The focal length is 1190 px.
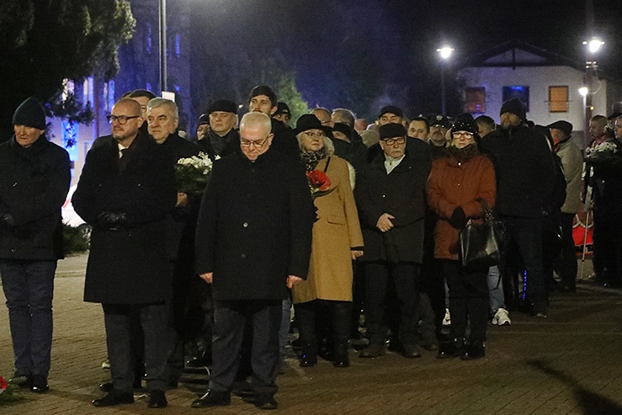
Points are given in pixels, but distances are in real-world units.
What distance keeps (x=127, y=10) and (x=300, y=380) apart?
25.7m

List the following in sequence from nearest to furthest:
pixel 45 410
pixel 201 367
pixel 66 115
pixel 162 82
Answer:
1. pixel 45 410
2. pixel 201 367
3. pixel 162 82
4. pixel 66 115

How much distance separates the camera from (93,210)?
29.3 feet

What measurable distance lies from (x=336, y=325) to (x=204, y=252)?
7.69ft

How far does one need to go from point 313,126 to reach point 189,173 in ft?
5.83

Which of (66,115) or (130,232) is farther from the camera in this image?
(66,115)

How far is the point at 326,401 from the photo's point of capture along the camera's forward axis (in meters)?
8.94

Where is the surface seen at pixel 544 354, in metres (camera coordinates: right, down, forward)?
(2.17, 1.36, 11.00)

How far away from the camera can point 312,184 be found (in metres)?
10.2

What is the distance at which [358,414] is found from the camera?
8.42 metres

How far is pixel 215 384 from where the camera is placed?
8880 mm

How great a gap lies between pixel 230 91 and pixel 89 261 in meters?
70.8

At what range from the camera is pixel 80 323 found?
14343mm

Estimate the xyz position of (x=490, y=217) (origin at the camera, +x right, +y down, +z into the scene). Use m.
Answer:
(1.62, 0.09, 10.78)

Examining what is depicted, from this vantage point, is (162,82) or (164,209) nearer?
(164,209)

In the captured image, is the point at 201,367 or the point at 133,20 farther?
the point at 133,20

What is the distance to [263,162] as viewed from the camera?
8782 mm

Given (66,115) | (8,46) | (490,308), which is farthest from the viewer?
(66,115)

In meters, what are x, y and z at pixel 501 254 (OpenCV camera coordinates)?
(1.82, 0.45, 11.36)

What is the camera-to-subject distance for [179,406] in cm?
892

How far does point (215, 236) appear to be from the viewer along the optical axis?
28.8ft

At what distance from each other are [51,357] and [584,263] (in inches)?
432

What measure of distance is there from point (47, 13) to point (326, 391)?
886 inches
